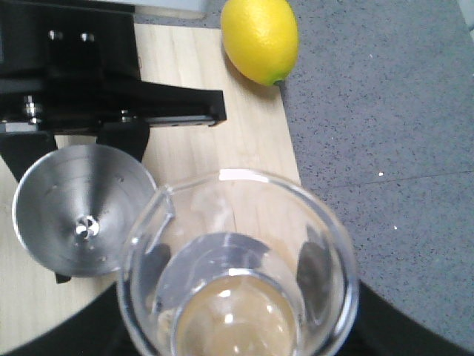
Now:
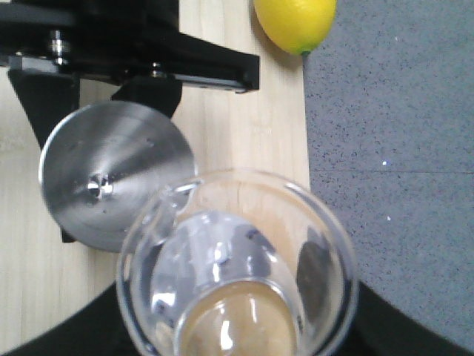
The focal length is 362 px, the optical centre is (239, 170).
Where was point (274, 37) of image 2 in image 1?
[247, 73]
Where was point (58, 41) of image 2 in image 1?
[31, 104]
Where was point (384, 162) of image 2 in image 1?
[380, 173]
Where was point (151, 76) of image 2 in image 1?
[121, 121]
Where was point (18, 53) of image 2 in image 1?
[3, 120]
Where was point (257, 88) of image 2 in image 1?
[225, 118]
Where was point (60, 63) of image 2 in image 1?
[34, 122]
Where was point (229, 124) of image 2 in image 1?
[218, 158]
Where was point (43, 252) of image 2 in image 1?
[52, 302]
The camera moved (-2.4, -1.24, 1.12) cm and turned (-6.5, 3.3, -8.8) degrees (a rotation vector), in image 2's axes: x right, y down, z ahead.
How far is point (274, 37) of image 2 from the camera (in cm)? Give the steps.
In image 1: (247, 73)
Lens distortion: small
Corrected for the turn = (247, 73) rotated by (6.5, -3.3, 8.8) degrees = (245, 29)
Shift in x = 245 - 274 = -29 px
Pixels from centre = 245 - 239 = 6 px
Depth = (focal length · move right - pixels from centre · move ahead) / shift = (362 · (-2.4) - 6 · 1.12) / (-29) = (-868.8 - 6.72) / (-29) = -875.52 / (-29) = 30.2 cm
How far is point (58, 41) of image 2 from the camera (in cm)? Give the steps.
In image 1: (31, 104)
Lens distortion: small
Corrected for the turn = (31, 104) rotated by (6.5, -3.3, 8.8) degrees = (12, 22)
Shift in x = 12 - 58 = -46 px
Pixels from centre = 12 - 239 = -227 px
Depth = (focal length · move right - pixels from centre · move ahead) / shift = (362 · (-2.4) - (-227) · 1.12) / (-46) = (-868.8 - (-254.24)) / (-46) = -614.56 / (-46) = 13.4 cm
